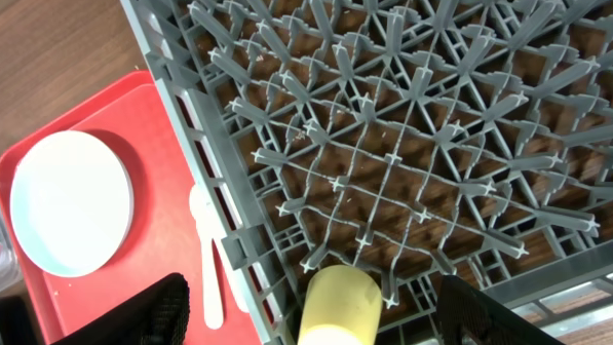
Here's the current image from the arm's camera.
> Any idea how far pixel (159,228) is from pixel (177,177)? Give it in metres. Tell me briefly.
The straight-line distance between pixel (159,228) and pixel (177,177) is 0.068 m.
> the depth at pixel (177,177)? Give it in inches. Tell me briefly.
Along the camera's viewing axis, pixel (177,177) is 16.3 in out.
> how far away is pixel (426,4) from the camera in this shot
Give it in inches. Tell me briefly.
The distance from the camera to pixel (426,4) is 13.4 in.
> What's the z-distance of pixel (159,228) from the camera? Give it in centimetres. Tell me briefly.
Looking through the camera, pixel (159,228) is about 41.8 cm away.
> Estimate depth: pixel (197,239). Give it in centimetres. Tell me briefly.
Pixel (197,239) is at a depth of 40.6 cm.
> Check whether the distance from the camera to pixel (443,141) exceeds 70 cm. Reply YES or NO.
NO
